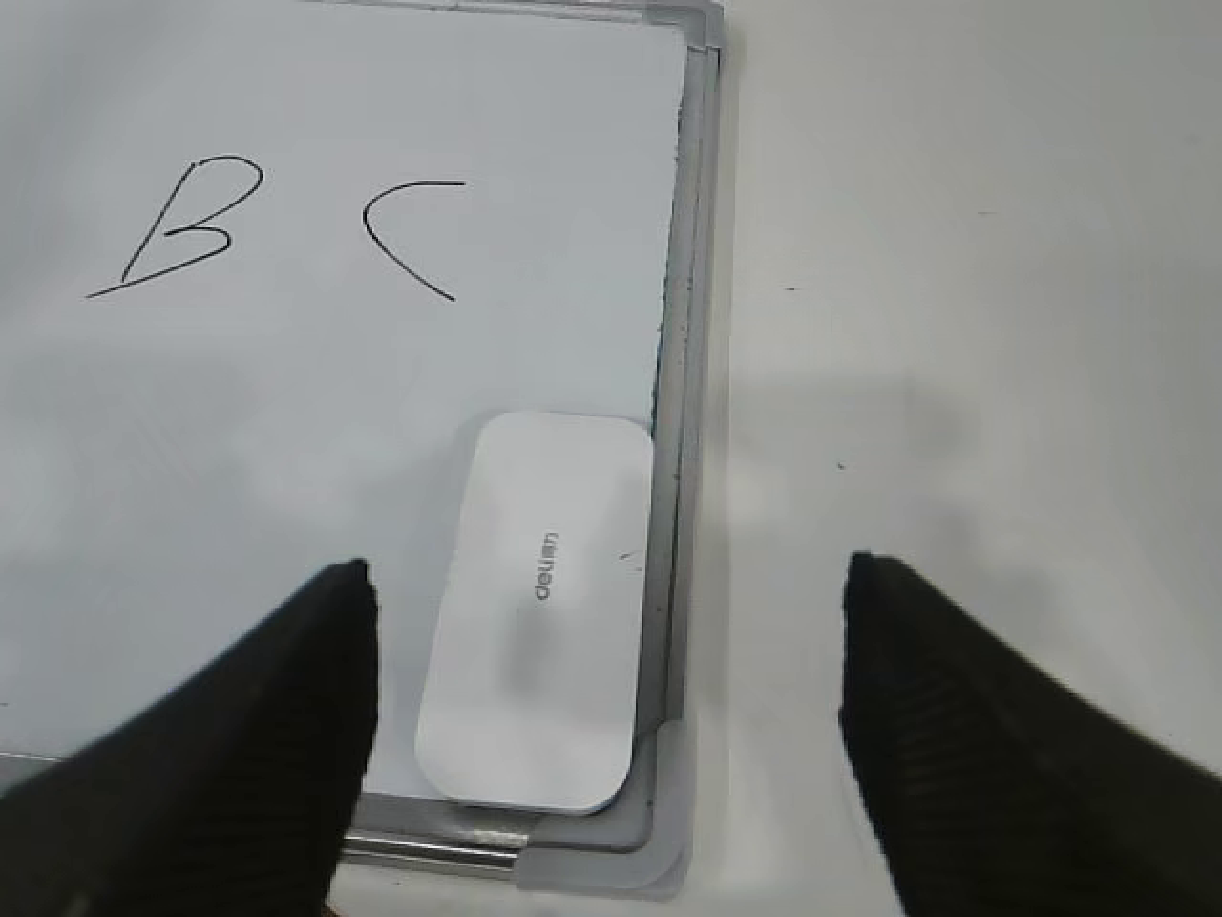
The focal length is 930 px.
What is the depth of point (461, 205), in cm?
43.3
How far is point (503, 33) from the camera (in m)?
0.510
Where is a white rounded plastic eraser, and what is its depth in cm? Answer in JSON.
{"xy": [539, 608], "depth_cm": 28.7}
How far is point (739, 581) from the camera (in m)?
0.336
